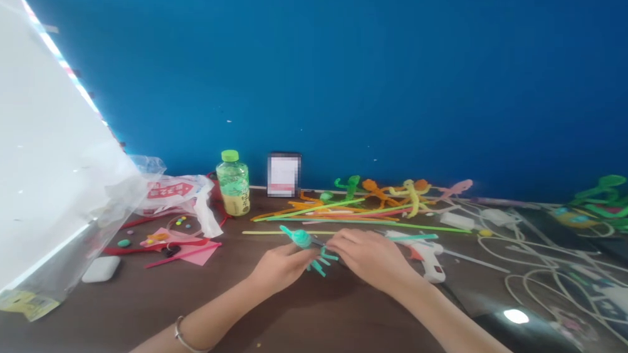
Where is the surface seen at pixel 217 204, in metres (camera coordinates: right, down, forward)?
(-0.237, 0.091, 0.445)

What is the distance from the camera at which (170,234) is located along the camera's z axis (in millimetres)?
355

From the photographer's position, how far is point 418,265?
425 millimetres

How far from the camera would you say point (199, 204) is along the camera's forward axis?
336 mm

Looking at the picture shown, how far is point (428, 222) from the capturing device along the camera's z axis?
1.789 ft

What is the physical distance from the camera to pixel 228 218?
427 millimetres

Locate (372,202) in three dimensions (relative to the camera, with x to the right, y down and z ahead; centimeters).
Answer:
(14.8, 9.5, 57.8)

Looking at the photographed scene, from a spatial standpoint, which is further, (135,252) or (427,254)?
(427,254)

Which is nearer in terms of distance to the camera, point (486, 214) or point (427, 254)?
point (427, 254)

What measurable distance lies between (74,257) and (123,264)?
3.36 inches

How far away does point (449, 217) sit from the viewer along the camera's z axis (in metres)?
0.562

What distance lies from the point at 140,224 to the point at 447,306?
548 millimetres

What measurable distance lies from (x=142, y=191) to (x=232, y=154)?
0.254 m

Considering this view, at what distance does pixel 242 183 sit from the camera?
1.235 ft

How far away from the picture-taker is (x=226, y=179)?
0.354 m

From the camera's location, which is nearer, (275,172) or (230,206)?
(230,206)

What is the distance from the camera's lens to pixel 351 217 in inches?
19.76

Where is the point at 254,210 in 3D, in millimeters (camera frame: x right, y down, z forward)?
(-151, 115, 477)

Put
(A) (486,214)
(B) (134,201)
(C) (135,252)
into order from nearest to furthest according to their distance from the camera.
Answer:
(C) (135,252), (B) (134,201), (A) (486,214)

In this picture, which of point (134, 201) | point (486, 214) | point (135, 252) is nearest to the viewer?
point (135, 252)

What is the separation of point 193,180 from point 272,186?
0.198 meters

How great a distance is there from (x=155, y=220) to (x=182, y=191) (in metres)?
0.111

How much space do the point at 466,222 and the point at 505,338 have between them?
284 millimetres
